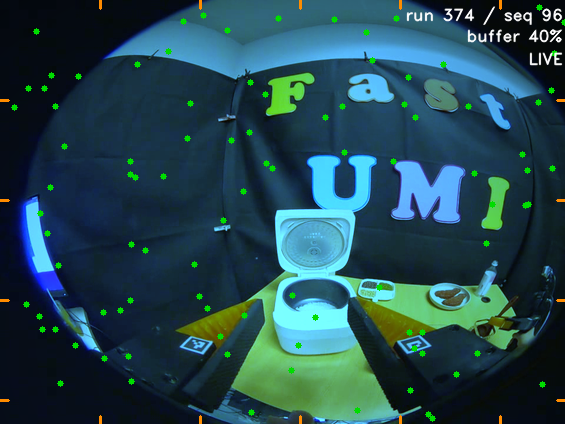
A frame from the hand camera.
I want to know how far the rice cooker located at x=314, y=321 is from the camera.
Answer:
34.7 cm
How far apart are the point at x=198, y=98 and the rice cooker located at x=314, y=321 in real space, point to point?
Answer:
125.3 cm
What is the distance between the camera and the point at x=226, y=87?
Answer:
96.2 cm
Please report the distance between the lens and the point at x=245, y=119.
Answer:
100.3 cm
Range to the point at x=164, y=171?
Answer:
75.3 cm
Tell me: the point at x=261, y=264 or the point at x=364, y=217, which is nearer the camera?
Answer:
the point at x=364, y=217
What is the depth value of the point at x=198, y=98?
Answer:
81.7 cm
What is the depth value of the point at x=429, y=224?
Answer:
65.4 cm
